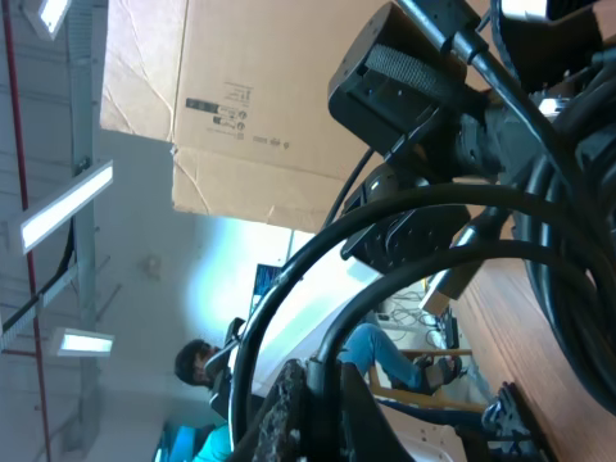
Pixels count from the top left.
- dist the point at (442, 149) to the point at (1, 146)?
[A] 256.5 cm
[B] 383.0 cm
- B
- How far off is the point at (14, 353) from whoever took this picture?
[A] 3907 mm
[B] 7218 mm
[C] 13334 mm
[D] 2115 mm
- A
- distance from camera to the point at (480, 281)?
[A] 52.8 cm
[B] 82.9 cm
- B
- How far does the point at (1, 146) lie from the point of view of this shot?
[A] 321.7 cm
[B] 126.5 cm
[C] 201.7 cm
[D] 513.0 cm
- A
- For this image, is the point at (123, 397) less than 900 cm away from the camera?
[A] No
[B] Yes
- B
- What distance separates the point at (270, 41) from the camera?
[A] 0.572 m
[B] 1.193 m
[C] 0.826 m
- C
